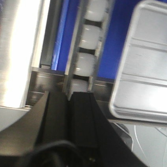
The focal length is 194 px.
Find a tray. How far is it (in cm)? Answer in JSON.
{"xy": [160, 61], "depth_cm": 24.6}
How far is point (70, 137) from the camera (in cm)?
7.8
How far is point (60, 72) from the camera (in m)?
0.281
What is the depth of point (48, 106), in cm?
10.1
